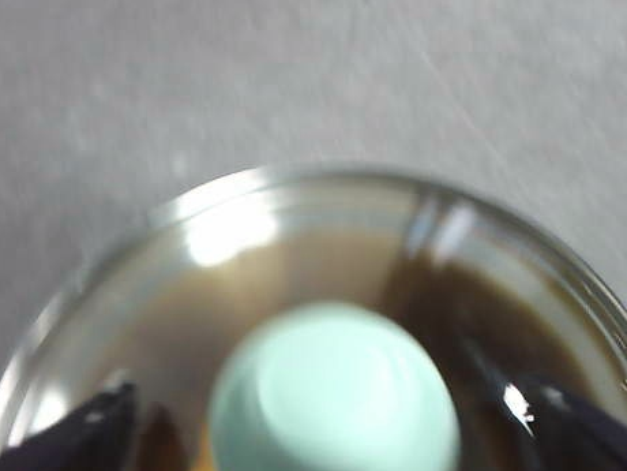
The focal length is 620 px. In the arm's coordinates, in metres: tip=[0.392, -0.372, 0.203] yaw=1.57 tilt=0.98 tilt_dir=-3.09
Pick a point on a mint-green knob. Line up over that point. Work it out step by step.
Mint-green knob: pixel (333, 419)
Going straight down, the gripper lands at: (336, 398)
Offset right in the picture: about 0.001 m
Offset up in the picture: about -0.012 m
Picture right, in the arm's axes = (cos(yaw), sin(yaw)) = (cos(1.57), sin(1.57)) = (0.001, 1.000)
Picture up, in the arm's axes = (-sin(yaw), cos(yaw)) = (-1.000, 0.001)
Move = offset right * picture right + offset up * picture up = 0.001 * (0.001, 1.000) + (-0.012) * (-1.000, 0.001) = (0.012, 0.001) m
New position = tip + move = (0.392, -0.372) + (0.012, 0.001) = (0.404, -0.371) m
Length of the move = sqrt(0.012^2 + 0.001^2) = 0.012 m
Lined up already (within 0.02 m)? 0.012 < 0.02, so yes
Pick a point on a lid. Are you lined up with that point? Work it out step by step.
Lid: pixel (293, 247)
Going straight down, the gripper lands at: (336, 398)
Offset right in the picture: about -0.014 m
Offset up in the picture: about 0.059 m
Picture right, in the arm's axes = (cos(yaw), sin(yaw)) = (cos(1.57), sin(1.57)) = (0.001, 1.000)
Picture up, in the arm's axes = (-sin(yaw), cos(yaw)) = (-1.000, 0.001)
Move = offset right * picture right + offset up * picture up = -0.014 * (0.001, 1.000) + 0.059 * (-1.000, 0.001) = (-0.059, -0.014) m
New position = tip + move = (0.392, -0.372) + (-0.059, -0.014) = (0.333, -0.386) m
Length of the move = sqrt((-0.059)^2 + (-0.014)^2) = 0.061 m
Lined up (within 0.02 m)? 0.061 >= 0.02, so no
